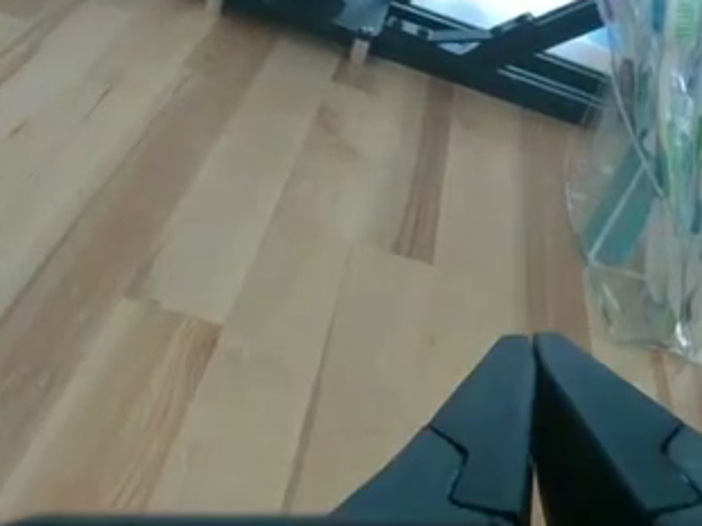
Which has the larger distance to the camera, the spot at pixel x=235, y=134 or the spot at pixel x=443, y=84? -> The spot at pixel x=443, y=84.
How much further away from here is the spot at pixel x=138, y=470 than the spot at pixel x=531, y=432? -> 20 centimeters.
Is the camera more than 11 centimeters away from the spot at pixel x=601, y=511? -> No.
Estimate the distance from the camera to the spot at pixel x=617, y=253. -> 40 centimeters.
